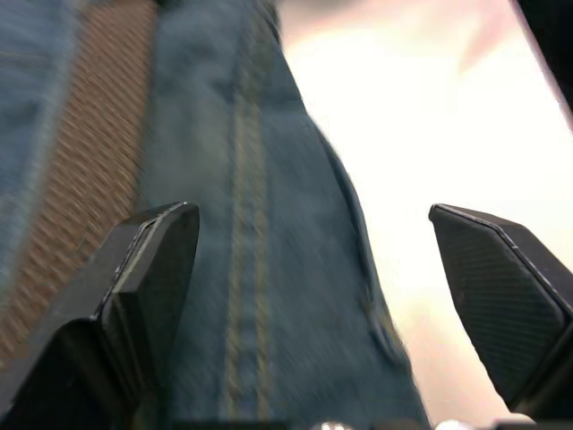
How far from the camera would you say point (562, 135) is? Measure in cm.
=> 20.2 cm
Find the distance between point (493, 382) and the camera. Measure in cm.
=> 7.4 cm
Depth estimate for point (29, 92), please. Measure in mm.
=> 152 mm
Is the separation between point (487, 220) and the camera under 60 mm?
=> no
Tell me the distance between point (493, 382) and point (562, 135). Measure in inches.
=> 7.6 in
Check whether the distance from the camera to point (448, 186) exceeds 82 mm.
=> yes
